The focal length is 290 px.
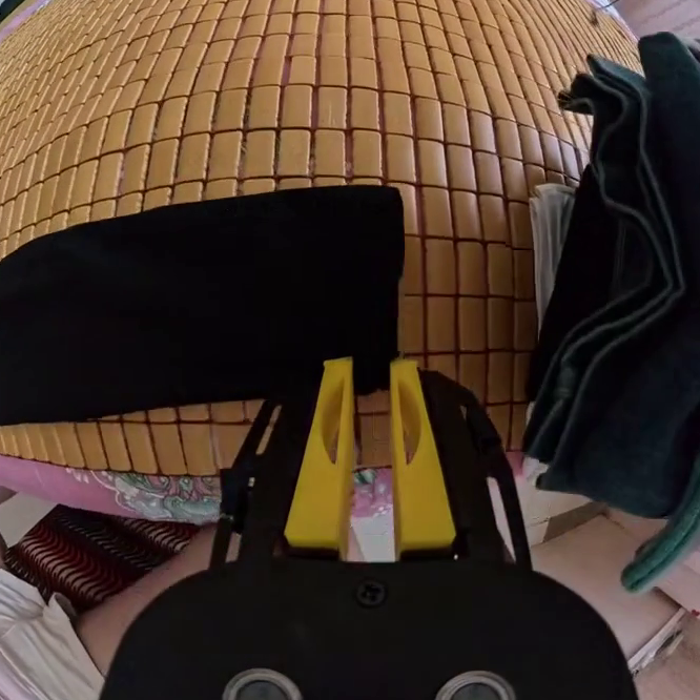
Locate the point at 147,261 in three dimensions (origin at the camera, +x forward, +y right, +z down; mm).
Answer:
(157, -127, -56)

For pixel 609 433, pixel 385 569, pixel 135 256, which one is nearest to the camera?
pixel 385 569

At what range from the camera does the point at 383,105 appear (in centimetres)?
17.5

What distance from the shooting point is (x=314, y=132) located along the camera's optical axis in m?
0.172

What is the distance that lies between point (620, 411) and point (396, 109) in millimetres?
233

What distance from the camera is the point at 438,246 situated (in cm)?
18.7

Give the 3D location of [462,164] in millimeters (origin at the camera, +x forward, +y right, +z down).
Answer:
(185, 81, -138)

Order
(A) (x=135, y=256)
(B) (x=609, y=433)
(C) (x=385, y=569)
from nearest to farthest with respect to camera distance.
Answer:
(C) (x=385, y=569) < (B) (x=609, y=433) < (A) (x=135, y=256)

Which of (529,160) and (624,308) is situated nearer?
(624,308)

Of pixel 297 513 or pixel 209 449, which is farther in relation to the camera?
pixel 209 449

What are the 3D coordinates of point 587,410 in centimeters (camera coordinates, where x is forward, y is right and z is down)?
(9.3, 9.4, 2.4)

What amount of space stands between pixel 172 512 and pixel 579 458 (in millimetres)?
271

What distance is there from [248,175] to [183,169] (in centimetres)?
4.9

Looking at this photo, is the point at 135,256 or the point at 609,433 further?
the point at 135,256

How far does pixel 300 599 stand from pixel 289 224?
17.7 cm

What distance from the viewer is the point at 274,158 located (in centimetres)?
17.1

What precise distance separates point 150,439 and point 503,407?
264mm

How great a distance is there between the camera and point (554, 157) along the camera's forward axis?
0.623 ft

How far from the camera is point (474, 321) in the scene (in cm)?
19.5

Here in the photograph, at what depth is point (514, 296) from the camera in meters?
0.196

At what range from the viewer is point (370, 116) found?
0.175 meters

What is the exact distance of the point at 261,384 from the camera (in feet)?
0.584

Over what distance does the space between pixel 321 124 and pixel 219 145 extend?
0.235 feet
